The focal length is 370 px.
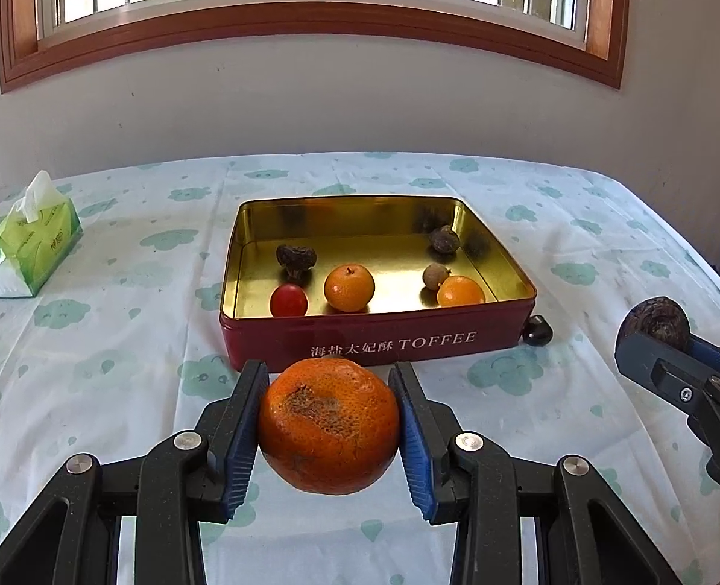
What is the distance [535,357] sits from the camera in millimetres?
284

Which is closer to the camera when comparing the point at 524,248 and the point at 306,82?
the point at 524,248

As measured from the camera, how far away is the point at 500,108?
72.9 centimetres

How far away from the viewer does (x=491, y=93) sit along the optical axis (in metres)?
0.71

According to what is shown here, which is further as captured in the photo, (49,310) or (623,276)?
(623,276)

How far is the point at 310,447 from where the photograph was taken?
8.8cm

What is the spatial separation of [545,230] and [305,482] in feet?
1.58

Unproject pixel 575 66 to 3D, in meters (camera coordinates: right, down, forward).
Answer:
(0.545, -0.537, 0.670)

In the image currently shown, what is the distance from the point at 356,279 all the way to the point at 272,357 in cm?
9.4

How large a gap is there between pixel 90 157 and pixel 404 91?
0.71 m

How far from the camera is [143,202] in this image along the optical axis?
45.3 cm

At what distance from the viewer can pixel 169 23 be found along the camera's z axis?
1.637ft

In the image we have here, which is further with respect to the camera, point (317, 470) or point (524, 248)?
point (524, 248)

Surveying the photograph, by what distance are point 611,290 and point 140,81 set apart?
0.87 m

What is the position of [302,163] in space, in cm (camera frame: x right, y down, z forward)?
(-9.2, -21.1, 57.7)

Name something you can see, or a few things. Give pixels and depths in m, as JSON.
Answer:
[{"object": "green tissue pack", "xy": [27, 251], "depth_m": 0.269}, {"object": "cherry tomato", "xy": [287, 299], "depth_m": 0.282}, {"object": "pale longan", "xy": [436, 277], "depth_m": 0.332}, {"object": "cloud-print tablecloth", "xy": [25, 348], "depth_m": 0.231}, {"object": "toffee tin", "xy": [374, 345], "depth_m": 0.255}, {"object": "scarred orange", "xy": [328, 425], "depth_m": 0.091}]

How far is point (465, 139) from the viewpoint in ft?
2.52

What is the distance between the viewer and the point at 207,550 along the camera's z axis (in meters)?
0.15
